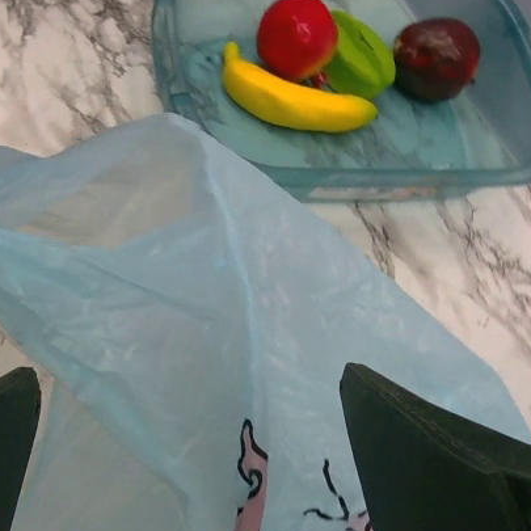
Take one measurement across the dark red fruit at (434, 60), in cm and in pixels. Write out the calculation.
True size ≈ 8.0 cm
Opposite edges: (395, 60), (479, 60)
Size in pixels = 479 - 395 = 84 px
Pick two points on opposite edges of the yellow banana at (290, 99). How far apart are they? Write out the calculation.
True size ≈ 13.8 cm
Opposite edges: (223, 70), (356, 128)
Size in pixels = sqrt((356 - 223)^2 + (128 - 70)^2) = 145 px
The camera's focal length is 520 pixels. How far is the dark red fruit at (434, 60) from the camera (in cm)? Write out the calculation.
Depth = focal length * true size / size in pixels = 520 * 8.0 / 84 = 49.5 cm
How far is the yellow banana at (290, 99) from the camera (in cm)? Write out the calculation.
Depth = focal length * true size / size in pixels = 520 * 13.8 / 145 = 49.5 cm
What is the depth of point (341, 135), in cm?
51.2
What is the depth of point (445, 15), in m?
0.560
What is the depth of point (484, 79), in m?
0.551
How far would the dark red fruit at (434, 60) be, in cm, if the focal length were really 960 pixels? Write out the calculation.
Depth = focal length * true size / size in pixels = 960 * 8.0 / 84 = 91.4 cm
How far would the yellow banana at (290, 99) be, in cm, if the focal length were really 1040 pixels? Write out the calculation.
Depth = focal length * true size / size in pixels = 1040 * 13.8 / 145 = 99.0 cm
